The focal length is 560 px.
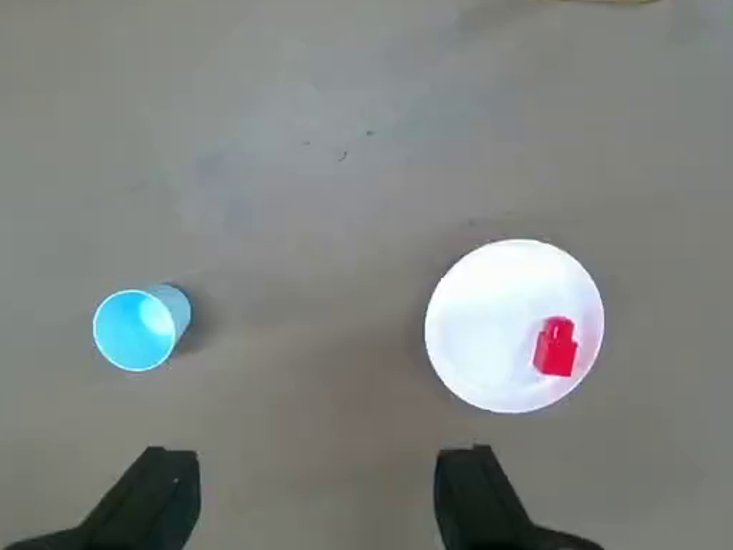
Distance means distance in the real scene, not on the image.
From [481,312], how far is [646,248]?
18.3cm

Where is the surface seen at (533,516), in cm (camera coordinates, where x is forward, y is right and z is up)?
(62.9, 19.1, -27.6)

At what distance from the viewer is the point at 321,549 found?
0.631 m

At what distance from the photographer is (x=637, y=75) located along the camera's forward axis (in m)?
0.549

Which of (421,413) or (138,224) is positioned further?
(421,413)

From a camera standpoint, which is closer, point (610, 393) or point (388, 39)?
point (388, 39)

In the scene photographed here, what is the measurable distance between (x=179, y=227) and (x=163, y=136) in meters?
0.091

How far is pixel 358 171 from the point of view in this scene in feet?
1.832

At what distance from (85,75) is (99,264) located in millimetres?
188

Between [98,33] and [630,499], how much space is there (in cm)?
75.0

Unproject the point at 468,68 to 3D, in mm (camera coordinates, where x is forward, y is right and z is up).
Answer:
(545, 100, 202)

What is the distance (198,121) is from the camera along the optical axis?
1.795 ft

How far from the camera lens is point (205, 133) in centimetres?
54.9

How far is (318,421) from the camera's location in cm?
60.3

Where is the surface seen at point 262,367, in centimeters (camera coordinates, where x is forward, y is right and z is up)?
(59.1, -11.1, -9.9)

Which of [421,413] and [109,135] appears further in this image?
[421,413]

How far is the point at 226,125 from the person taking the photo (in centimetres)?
54.8

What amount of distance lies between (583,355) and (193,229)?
425 mm

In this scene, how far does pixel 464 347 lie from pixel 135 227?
363mm

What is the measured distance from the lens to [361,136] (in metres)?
0.553

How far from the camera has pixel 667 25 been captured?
542 mm
